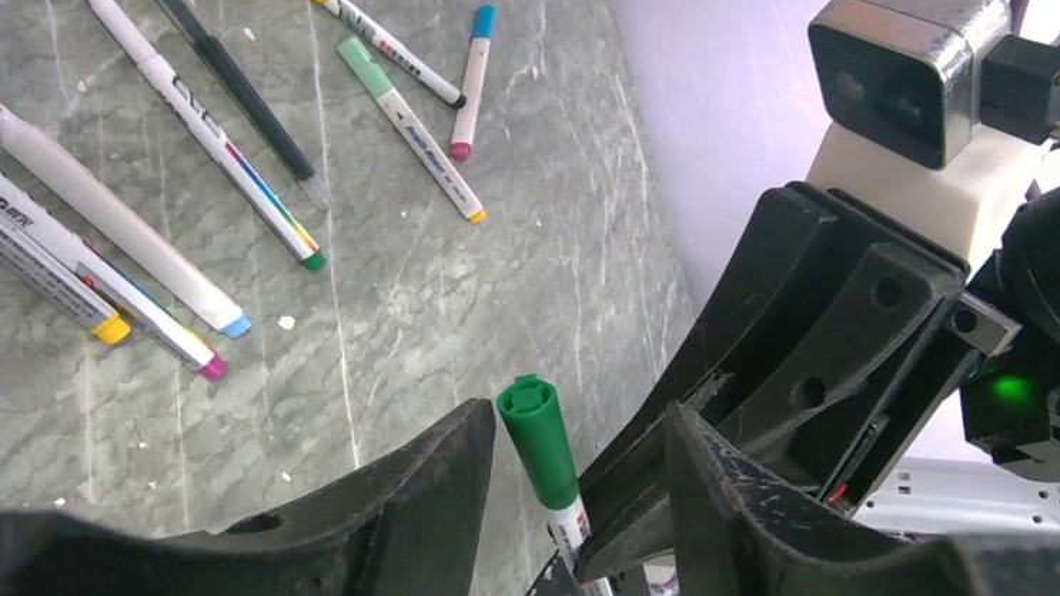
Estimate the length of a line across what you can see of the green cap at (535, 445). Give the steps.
Physical size ≈ 1.1 cm
Opposite edges: (518, 453), (565, 432)
Size in pixels = √((565 - 518)² + (453 - 432)²) = 51 px
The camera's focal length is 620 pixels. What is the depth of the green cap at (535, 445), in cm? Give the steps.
Distance = focal length × physical size / size in pixels = 620 × 1.1 / 51 = 13.4 cm
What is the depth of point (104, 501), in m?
0.211
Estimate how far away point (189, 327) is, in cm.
23.5
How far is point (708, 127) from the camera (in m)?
0.692
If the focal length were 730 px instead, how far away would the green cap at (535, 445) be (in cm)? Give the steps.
Distance = focal length × physical size / size in pixels = 730 × 1.1 / 51 = 15.7 cm
